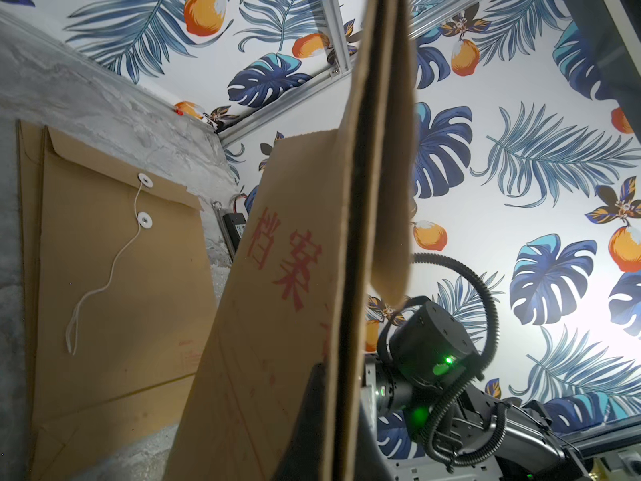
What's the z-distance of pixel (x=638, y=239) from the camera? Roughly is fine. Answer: I'd estimate 58 centimeters.
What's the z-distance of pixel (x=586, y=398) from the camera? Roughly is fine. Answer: I'd estimate 62 centimeters.
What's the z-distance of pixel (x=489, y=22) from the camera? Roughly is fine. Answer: I'd estimate 65 centimeters.
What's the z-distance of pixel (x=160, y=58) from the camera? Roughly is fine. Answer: I'd estimate 51 centimeters.
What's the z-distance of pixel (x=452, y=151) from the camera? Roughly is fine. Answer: I'd estimate 68 centimeters.
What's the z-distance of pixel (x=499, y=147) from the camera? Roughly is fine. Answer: I'd estimate 65 centimeters.
